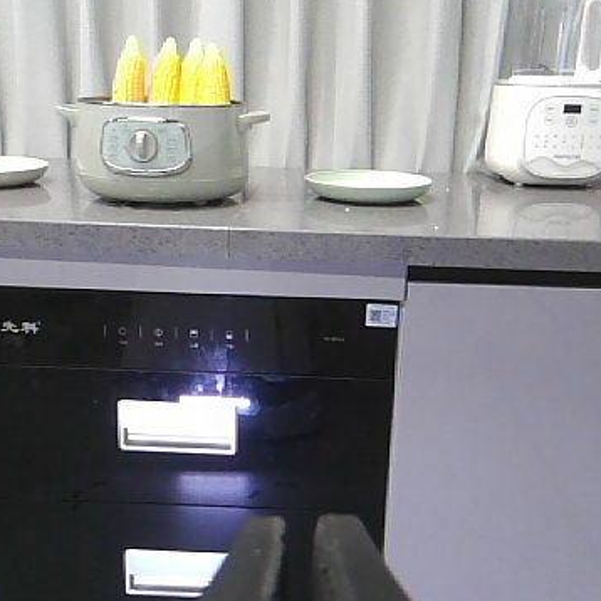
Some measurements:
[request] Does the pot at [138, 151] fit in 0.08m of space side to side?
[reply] No.
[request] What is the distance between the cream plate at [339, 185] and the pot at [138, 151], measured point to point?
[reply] Around 0.29m.
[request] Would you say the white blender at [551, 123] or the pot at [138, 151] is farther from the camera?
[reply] The white blender.
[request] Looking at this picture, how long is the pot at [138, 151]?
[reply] Around 0.24m.
